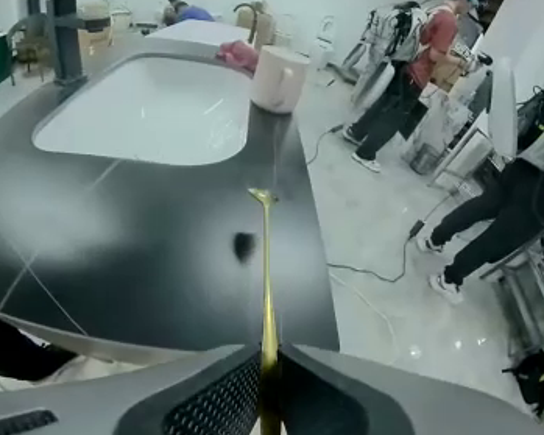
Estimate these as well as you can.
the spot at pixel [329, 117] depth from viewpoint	98 in
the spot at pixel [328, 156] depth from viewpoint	74 in
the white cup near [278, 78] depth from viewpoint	13 in
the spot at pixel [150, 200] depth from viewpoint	8 in
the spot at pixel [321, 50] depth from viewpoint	151 in
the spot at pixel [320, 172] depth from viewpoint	67 in
